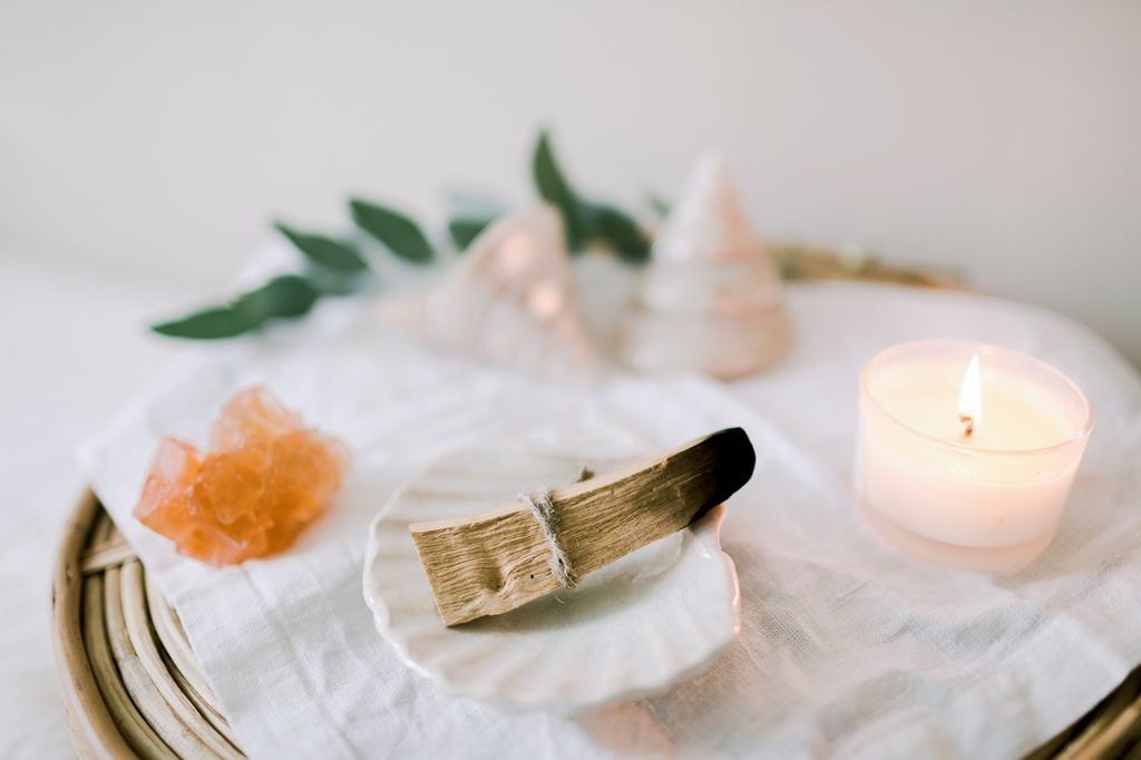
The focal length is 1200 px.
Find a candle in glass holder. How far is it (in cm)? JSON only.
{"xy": [967, 452], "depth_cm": 35.7}
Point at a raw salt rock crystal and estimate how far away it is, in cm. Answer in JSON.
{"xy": [242, 481], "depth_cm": 39.2}
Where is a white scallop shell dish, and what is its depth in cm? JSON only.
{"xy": [559, 626], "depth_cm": 34.1}
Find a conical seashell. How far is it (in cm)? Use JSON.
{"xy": [706, 289], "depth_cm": 48.2}
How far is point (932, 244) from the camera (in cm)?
56.6
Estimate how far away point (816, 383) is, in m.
0.485
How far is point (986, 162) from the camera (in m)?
0.528
